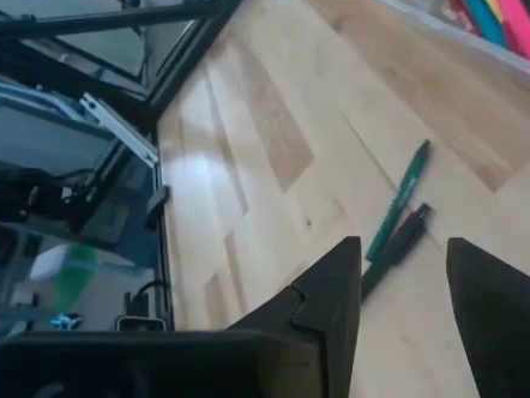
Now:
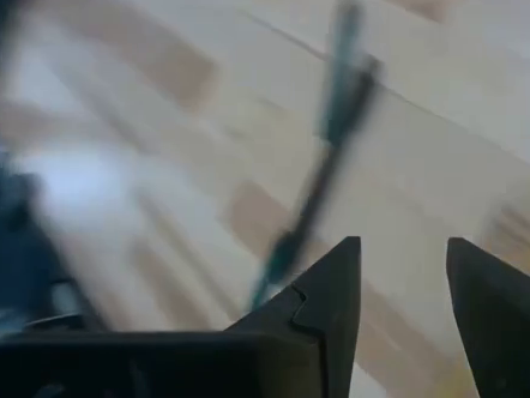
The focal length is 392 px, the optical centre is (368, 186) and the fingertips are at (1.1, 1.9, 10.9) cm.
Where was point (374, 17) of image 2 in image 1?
[440, 170]
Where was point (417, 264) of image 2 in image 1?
out of view
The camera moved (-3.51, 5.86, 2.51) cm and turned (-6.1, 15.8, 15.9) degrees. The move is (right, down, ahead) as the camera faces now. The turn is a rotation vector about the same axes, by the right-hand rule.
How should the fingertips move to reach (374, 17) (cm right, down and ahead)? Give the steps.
Same point in image 1: (440, 170)
Lens distortion: small
Without the rotation = (440, 170) rotated by (6.1, -15.8, -15.9) degrees = (319, 124)
Parallax in y = 124 - 17 = 107 px
Pixels from centre = 124 - 186 = -62 px
Depth = (focal length * move down - pixels from centre * move ahead) / parallax = (392 * 5.86 - (-62) * 2.51) / 107 = (2297.12 - (-155.62)) / 107 = 2452.74 / 107 = 22.9 cm
Right of the camera = (x - centre x) * depth / focal length = (374 - 368) * 22.9 / 392 = 0.4 cm
Down from the camera = (y - centre y) * depth / focal length = (17 - 186) * 22.9 / 392 = -9.9 cm
Offset = (right, down, depth) - fingertips = (0.4, -9.9, 22.9) - (1.1, 1.9, 10.9) = (-0.7, -11.8, 12.0) cm
Between the fingers? no
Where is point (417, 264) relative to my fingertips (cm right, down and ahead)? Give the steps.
Same point in image 1: out of view, so can't triangulate
Depth ~ 20.1 cm
Right of the camera = (x - centre x) * depth / focal length = (417 - 368) * 20.1 / 392 = 2.5 cm
Down from the camera = (y - centre y) * depth / focal length = (264 - 186) * 20.1 / 392 = 4.0 cm
Offset = (right, down, depth) - fingertips = (2.5, 4.0, 20.1) - (1.1, 1.9, 10.9) = (1.4, 2.1, 9.2) cm
Between the fingers? no
